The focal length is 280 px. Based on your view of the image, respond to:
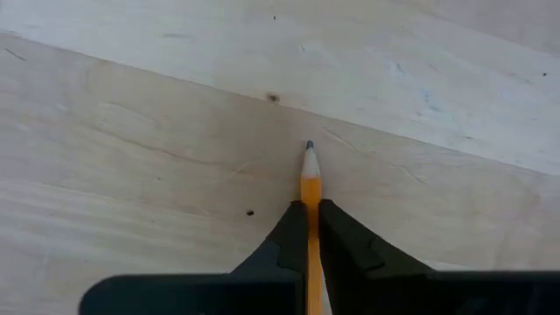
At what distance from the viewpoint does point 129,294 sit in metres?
0.04

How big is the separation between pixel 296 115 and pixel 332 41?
0.091 feet

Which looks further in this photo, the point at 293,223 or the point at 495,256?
the point at 495,256

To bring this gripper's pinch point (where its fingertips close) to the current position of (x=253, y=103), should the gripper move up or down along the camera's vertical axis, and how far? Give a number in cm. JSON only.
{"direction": "up", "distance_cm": 3.8}

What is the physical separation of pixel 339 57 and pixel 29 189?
4.51 inches

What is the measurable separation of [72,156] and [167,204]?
3.5 cm

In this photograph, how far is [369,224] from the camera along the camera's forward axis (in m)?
0.10

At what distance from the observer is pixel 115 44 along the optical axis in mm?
91

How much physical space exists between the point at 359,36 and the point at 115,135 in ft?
0.29

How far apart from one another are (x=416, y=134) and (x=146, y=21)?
9.9 cm

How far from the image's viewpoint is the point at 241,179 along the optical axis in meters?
0.10

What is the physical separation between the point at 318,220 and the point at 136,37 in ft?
0.28

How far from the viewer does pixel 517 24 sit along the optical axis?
0.326 feet

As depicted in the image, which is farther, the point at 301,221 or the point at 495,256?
the point at 495,256

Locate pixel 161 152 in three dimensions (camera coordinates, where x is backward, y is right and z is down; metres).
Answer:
(-0.096, -0.041, -0.003)

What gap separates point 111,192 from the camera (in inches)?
3.82

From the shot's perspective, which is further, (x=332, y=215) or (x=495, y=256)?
(x=495, y=256)

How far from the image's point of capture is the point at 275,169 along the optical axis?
10.0cm

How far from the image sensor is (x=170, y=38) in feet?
0.30

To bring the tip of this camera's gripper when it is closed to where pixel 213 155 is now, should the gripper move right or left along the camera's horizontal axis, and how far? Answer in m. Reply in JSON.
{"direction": "left", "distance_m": 0.034}

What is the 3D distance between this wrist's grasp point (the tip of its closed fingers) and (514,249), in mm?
83

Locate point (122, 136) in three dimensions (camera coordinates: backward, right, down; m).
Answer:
(-0.095, -0.054, -0.008)

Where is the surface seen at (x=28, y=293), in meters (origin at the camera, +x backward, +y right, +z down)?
(-0.099, -0.090, 0.047)

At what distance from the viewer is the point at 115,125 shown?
0.309ft

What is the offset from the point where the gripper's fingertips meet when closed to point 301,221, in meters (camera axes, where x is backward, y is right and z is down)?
(0.024, -0.004, -0.001)
